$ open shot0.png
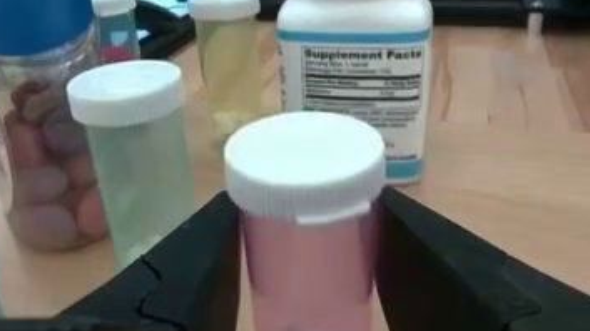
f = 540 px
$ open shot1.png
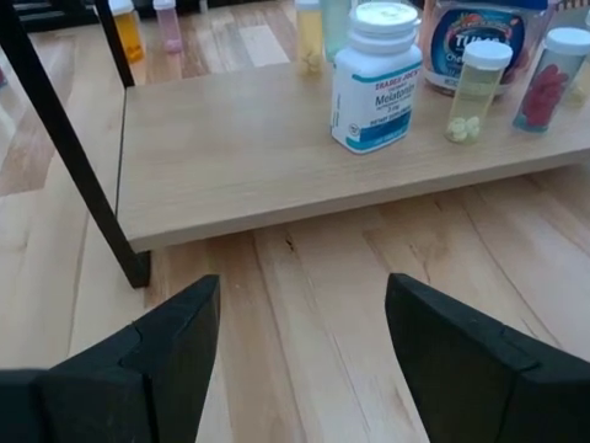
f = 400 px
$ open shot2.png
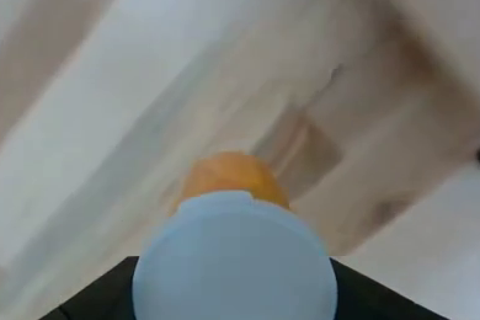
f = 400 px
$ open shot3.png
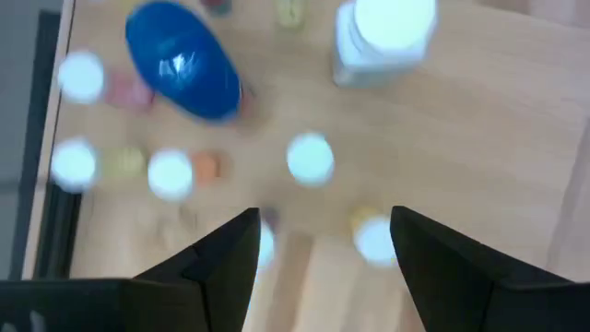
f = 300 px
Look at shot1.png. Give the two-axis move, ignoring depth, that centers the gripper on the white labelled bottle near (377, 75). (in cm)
For the TCP to aim directly at the white labelled bottle near (377, 75), the required in-plane correction is 5.1cm to the right and 5.4cm up.
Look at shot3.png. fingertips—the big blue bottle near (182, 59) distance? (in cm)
The distance separating the big blue bottle near (182, 59) from the fingertips is 9.5cm.
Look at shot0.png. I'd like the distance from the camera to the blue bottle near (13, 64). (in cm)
The range from the camera to the blue bottle near (13, 64) is 13.8cm.
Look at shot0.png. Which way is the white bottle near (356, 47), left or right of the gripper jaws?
With respect to the fingers, the white bottle near (356, 47) is located on the right.
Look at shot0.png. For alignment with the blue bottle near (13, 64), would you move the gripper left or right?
To grasp the blue bottle near (13, 64), the jaws have to slide left.
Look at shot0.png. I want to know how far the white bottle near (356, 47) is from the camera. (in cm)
Looking through the camera, the white bottle near (356, 47) is about 16.8cm away.
